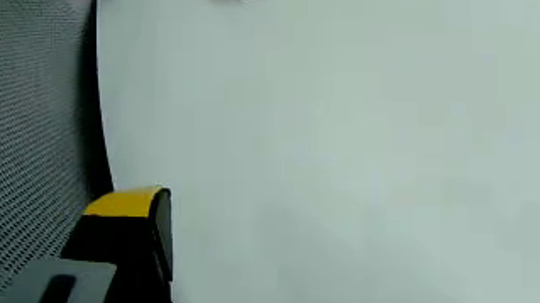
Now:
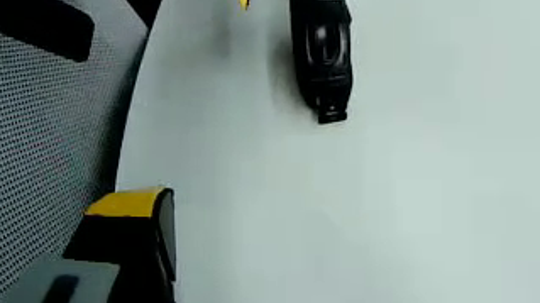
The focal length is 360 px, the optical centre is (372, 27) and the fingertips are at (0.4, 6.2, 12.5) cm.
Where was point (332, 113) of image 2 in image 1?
out of view
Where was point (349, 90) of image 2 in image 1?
out of view
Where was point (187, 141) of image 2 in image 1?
[144, 60]
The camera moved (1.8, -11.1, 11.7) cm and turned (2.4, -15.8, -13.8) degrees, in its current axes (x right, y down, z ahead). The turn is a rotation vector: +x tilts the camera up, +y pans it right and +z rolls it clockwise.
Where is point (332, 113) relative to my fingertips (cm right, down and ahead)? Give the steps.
Same point in image 1: out of view, so can't triangulate
Estimated depth ~ 27.9 cm
Right of the camera ~ -3.2 cm
Down from the camera ~ 6.8 cm
From the fingertips = (right, down, depth) - fingertips = (-3.2, 6.8, 27.9) - (0.4, 6.2, 12.5) = (-3.6, 0.6, 15.4) cm
Would the fingertips close on that exact spot? no
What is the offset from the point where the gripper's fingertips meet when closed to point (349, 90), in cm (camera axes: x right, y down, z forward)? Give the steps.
Same point in image 1: out of view, so can't triangulate
Estimated depth ~ 28.4 cm
Right of the camera = (x - centre x) * depth / focal length = (349 - 372) * 28.4 / 360 = -1.8 cm
Down from the camera = (y - centre y) * depth / focal length = (90 - 27) * 28.4 / 360 = 5.0 cm
From the fingertips = (right, down, depth) - fingertips = (-1.8, 5.0, 28.4) - (0.4, 6.2, 12.5) = (-2.2, -1.2, 15.9) cm
Would the fingertips close on that exact spot? no
